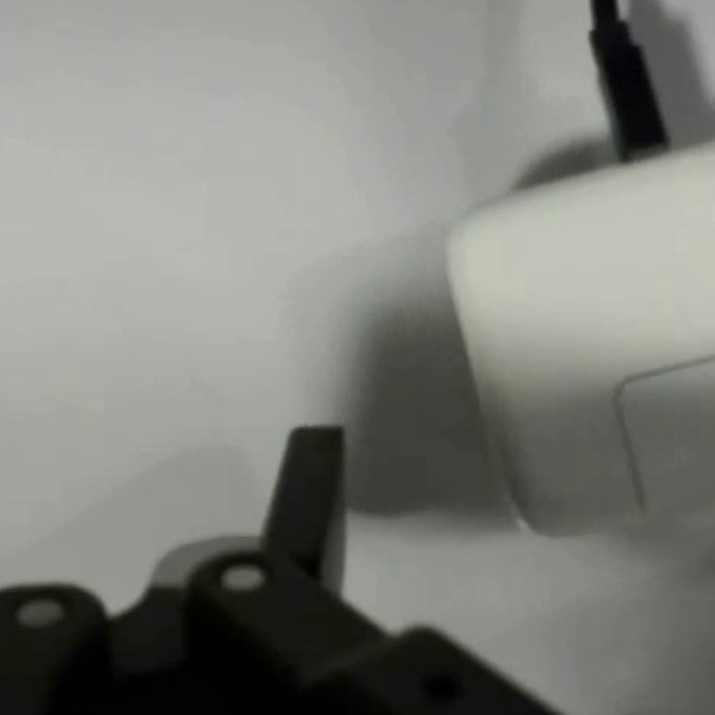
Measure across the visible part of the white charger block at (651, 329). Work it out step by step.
Physical size ≈ 4.4 cm
Edge pixels: (609, 170), (698, 507)
Size in the image = √((698 - 609)² + (507 - 170)²) = 349 px
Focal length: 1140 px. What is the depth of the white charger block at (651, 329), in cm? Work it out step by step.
Distance = focal length · physical size / size in the image = 1140 · 4.4 / 349 = 14.4 cm
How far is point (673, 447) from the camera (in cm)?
14.1
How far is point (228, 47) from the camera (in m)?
0.18
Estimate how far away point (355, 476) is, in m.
0.17
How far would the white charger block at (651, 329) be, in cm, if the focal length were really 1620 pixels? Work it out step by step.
Distance = focal length · physical size / size in the image = 1620 · 4.4 / 349 = 20.4 cm
